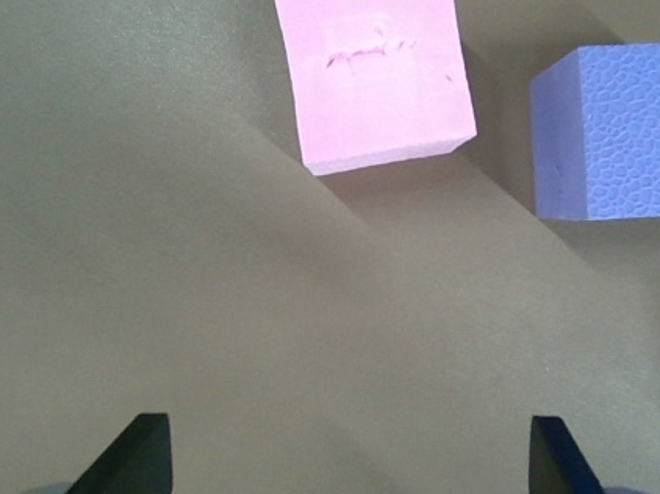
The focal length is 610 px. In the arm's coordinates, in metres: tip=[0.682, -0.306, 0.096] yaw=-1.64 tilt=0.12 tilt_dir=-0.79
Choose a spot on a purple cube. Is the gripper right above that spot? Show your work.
Purple cube: at (642, 135)
Spot straight below the gripper: (347, 363)
Gap right in the picture ≈ 0.103 m
Gap up in the picture ≈ 0.090 m
Picture right, in the arm's axes = (cos(yaw), sin(yaw)) = (cos(-1.64), sin(-1.64)) = (-0.069, -0.998)
Picture up, in the arm's axes = (-sin(yaw), cos(yaw)) = (0.998, -0.069)
Move = gap right · picture right + gap up · picture up = 0.103 · (-0.069, -0.998) + 0.090 · (0.998, -0.069) = (0.083, -0.109) m
Target = tip + move = (0.682, -0.306) + (0.083, -0.109) = (0.765, -0.415) m
Distance to move = √(0.083² + (-0.109)²) = 0.137 m
Lined up (within 0.02 m)? 0.137 ≥ 0.02, so no
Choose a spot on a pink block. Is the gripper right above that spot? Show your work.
Pink block: at (380, 93)
Spot straight below the gripper: (347, 363)
Gap right in the picture ≈ 0.013 m
Gap up in the picture ≈ 0.105 m
Picture right, in the arm's axes = (cos(yaw), sin(yaw)) = (cos(-1.64), sin(-1.64)) = (-0.069, -0.998)
Picture up, in the arm's axes = (-sin(yaw), cos(yaw)) = (0.998, -0.069)
Move = gap right · picture right + gap up · picture up = 0.013 · (-0.069, -0.998) + 0.105 · (0.998, -0.069) = (0.104, -0.020) m
Target = tip + move = (0.682, -0.306) + (0.104, -0.020) = (0.786, -0.326) m
Distance to move = √(0.104² + (-0.020)²) = 0.106 m
Lined up (within 0.02 m)? 0.106 ≥ 0.02, so no
